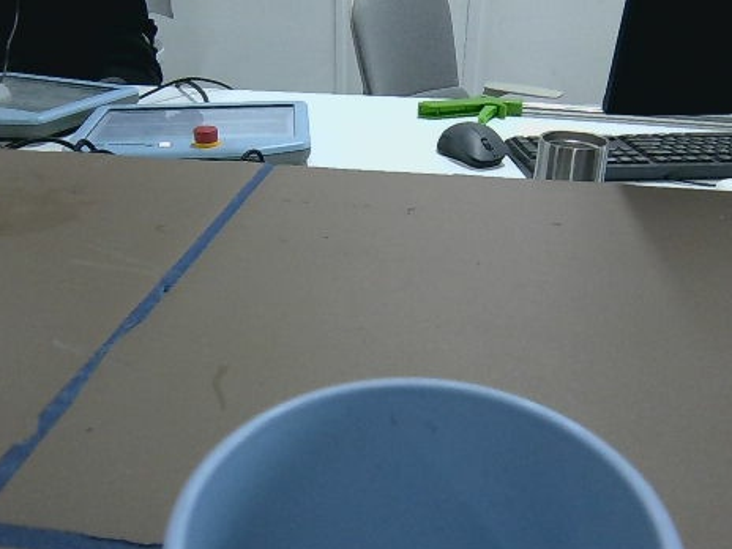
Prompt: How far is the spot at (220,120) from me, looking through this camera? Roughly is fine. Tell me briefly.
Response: Looks like 99 centimeters.

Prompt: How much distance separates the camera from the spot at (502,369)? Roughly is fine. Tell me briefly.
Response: It's about 34 centimeters away.

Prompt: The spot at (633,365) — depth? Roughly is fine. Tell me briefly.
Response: Around 35 centimeters.

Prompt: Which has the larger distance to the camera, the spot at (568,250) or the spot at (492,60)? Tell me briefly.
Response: The more distant is the spot at (492,60).

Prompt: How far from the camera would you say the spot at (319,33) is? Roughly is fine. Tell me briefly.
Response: Depth: 244 centimeters.

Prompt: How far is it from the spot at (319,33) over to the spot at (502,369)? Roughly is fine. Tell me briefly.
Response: It's about 227 centimeters.

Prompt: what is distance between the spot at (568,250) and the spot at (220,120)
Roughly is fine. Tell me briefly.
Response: That's roughly 65 centimeters.

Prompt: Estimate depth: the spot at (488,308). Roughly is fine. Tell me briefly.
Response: Roughly 39 centimeters.

